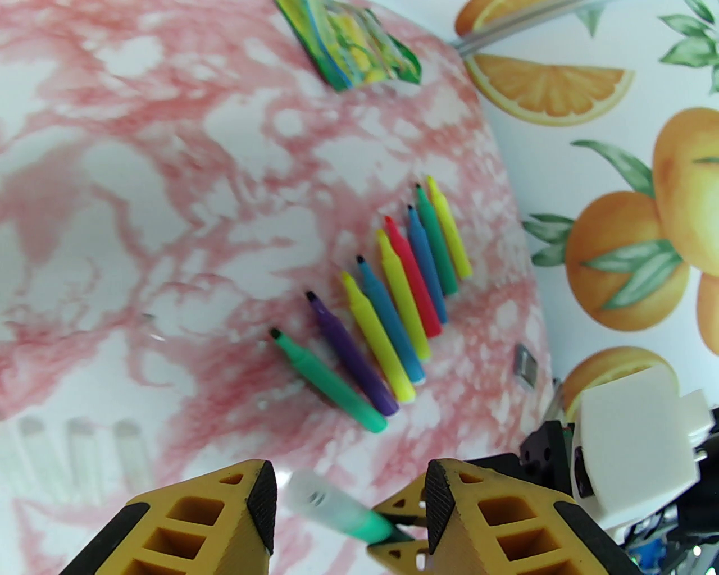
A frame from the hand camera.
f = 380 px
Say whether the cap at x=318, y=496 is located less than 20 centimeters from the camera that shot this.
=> yes
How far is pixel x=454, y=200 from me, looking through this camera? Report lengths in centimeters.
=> Its depth is about 44 centimeters.
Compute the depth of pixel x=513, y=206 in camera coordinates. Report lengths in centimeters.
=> The camera is 60 centimeters from pixel x=513, y=206.
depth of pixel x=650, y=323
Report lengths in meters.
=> Pixel x=650, y=323 sits about 0.54 meters away.
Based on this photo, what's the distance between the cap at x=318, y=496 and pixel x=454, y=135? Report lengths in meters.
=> Estimated: 0.49 meters.
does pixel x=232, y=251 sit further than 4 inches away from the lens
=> yes
